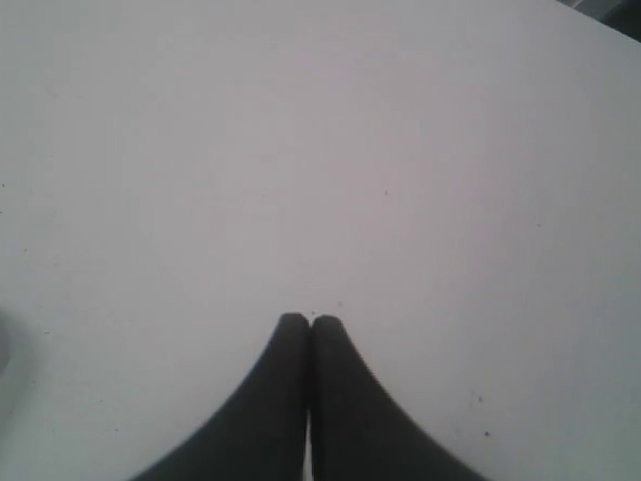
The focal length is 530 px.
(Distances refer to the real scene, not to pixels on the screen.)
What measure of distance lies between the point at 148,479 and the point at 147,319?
0.250m

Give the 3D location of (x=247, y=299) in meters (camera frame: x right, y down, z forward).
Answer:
(-0.043, 0.035, 0.315)

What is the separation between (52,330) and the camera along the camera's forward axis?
0.935 feet

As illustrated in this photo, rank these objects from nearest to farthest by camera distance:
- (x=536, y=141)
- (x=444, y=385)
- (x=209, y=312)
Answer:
1. (x=209, y=312)
2. (x=444, y=385)
3. (x=536, y=141)

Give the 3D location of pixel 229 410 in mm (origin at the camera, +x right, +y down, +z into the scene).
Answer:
(-13, 25, 79)

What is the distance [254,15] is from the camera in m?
0.372

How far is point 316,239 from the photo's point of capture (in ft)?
1.102

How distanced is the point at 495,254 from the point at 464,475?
31.7 centimetres

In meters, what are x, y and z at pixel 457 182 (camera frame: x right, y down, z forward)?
(0.096, -0.041, 0.374)

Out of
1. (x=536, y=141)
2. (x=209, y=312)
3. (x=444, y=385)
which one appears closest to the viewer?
(x=209, y=312)

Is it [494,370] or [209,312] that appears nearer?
[209,312]

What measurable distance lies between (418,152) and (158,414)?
0.774 ft

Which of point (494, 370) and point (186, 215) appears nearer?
point (186, 215)

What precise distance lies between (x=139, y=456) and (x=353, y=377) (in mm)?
231

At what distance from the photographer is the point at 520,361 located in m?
0.348

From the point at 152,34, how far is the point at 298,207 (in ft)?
0.496

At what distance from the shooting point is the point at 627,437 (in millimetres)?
353

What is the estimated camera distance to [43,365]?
280 millimetres

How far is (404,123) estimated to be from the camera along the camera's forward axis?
377 millimetres

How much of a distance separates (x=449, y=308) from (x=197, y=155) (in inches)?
7.40

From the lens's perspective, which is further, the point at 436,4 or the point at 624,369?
the point at 436,4

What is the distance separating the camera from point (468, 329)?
345 millimetres

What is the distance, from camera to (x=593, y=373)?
360 millimetres
